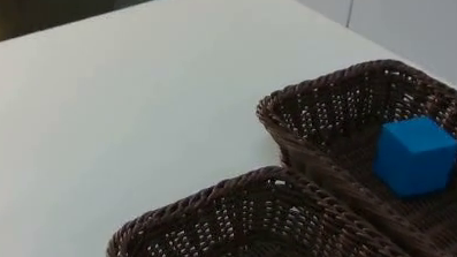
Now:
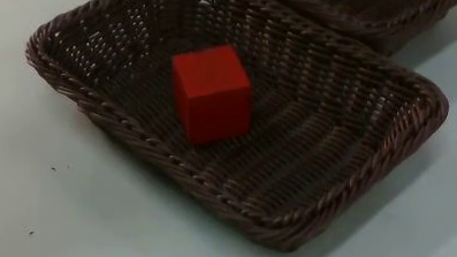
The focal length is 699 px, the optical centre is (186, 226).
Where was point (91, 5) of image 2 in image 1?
[180, 205]
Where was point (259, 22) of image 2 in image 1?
[353, 244]
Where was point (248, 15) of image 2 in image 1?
[341, 235]
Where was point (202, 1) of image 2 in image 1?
[293, 209]
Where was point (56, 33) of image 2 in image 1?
[141, 232]
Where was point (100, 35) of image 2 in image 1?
[185, 234]
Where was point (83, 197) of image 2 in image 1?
out of view
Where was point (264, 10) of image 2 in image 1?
[359, 235]
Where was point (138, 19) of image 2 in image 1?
[226, 219]
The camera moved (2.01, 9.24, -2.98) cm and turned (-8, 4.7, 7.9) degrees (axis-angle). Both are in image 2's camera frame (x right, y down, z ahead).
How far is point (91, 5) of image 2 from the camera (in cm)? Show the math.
In image 1: (180, 205)
Lens distortion: small
With the camera's turn undone = (180, 205) rotated by (8, -4.7, -7.9) degrees = (112, 111)
Parallax in y = 111 - 5 = 106 px
Pixels from centre = 111 - 226 = -115 px
Depth = (focal length * move down - pixels from centre * move ahead) / parallax = (699 * 9.24 - (-115) * (-2.98)) / 106 = (6458.76 - 342.7) / 106 = 6116.06 / 106 = 57.7 cm
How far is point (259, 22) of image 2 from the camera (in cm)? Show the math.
In image 1: (353, 244)
Lens distortion: small
With the camera's turn undone = (353, 244) rotated by (8, -4.7, -7.9) degrees = (289, 128)
Parallax in y = 128 - 22 = 106 px
Pixels from centre = 128 - 226 = -98 px
Depth = (focal length * move down - pixels from centre * move ahead) / parallax = (699 * 9.24 - (-98) * (-2.98)) / 106 = (6458.76 - 292.04) / 106 = 6166.72 / 106 = 58.2 cm
